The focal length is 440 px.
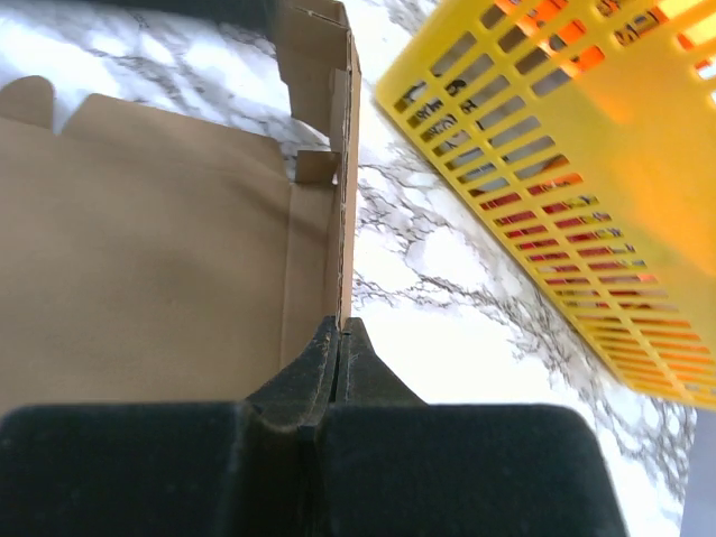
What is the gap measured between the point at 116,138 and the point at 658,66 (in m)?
0.271

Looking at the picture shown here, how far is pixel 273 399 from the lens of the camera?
8.0cm

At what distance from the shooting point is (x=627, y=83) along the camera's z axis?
0.201 m

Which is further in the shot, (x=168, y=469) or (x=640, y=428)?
(x=640, y=428)

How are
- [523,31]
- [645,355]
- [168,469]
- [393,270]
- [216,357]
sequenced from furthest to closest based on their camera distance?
[645,355] > [393,270] > [216,357] > [523,31] > [168,469]

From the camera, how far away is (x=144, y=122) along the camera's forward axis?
25.2 centimetres

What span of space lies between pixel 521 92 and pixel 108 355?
0.857ft

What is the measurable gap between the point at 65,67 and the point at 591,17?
0.867ft

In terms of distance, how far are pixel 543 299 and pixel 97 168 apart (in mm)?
356

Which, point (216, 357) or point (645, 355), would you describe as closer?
point (216, 357)

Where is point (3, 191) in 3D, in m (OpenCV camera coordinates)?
(-0.174, -0.038, 0.216)

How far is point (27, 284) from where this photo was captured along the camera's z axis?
215 millimetres

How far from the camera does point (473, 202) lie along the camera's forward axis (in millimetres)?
344

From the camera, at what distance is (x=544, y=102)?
0.774ft

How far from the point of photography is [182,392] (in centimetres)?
24.1

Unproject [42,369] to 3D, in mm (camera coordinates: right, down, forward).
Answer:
(-154, 49, 213)

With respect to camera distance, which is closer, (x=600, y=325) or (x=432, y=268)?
(x=432, y=268)

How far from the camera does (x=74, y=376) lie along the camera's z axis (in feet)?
0.717

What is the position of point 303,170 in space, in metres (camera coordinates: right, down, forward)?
(-0.034, -0.062, 0.280)

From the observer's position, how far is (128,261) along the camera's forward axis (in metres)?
0.238

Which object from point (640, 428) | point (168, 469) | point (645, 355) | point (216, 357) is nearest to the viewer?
point (168, 469)

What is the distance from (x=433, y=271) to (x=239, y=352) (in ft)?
0.517

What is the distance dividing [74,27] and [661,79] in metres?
0.298
